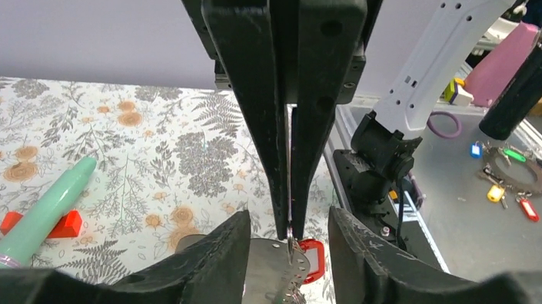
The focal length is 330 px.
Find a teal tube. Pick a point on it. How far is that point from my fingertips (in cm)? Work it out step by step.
Where the fingertips would meet: pixel (288, 215), depth ≈ 14.9 cm
Teal tube: pixel (11, 254), depth ≈ 35.1 cm
Forward = object depth - fingertip depth = 35.1 - 14.9 = 20.2 cm
Right of the fingertips ≈ -29.9 cm
Down from the fingertips ≈ 6.8 cm
Total distance = √(forward² + right² + down²) = √(20.2² + (-29.9)² + 6.8²) = 36.7 cm
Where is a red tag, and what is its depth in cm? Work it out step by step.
Position in the image: (525, 204)
Opposite edges: (522, 199), (536, 221)
Span in the image = √((536 - 522)² + (221 - 199)²) = 26 px
True span ≈ 4.6 cm
Depth = focal length · true span / span in the image = 330 · 4.6 / 26 = 58.4 cm
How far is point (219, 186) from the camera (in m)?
0.52
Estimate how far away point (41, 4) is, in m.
0.56
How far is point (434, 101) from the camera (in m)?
0.42
